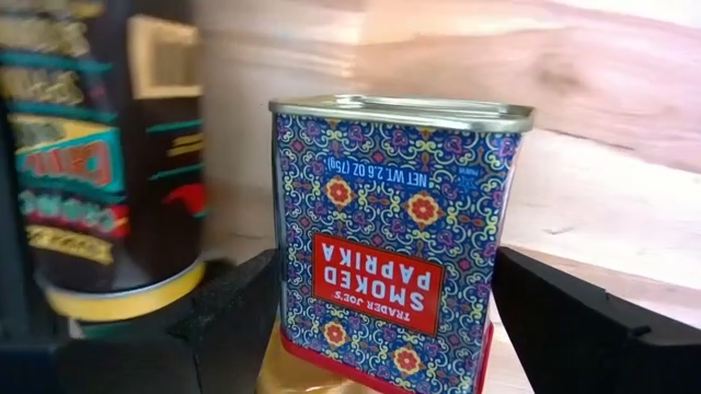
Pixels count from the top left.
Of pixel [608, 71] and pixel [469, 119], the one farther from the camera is pixel [608, 71].
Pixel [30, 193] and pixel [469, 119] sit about 4.7 in from each other.
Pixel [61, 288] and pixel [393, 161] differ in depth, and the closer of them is pixel [393, 161].
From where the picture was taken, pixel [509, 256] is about 3.8 in away.
